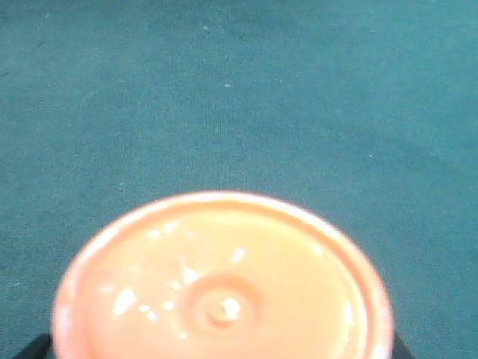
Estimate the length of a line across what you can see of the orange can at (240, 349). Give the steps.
Physical size ≈ 4.6 cm
Edges: (55, 349), (390, 349)
Size in pixels = 390 - 55 = 335 px
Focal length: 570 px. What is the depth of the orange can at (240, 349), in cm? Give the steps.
Depth = focal length * physical size / size in pixels = 570 * 4.6 / 335 = 7.8 cm
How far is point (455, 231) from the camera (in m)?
0.481
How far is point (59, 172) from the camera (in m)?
0.538
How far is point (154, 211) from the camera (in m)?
0.094
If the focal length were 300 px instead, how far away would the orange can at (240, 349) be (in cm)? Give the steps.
Depth = focal length * physical size / size in pixels = 300 * 4.6 / 335 = 4.1 cm
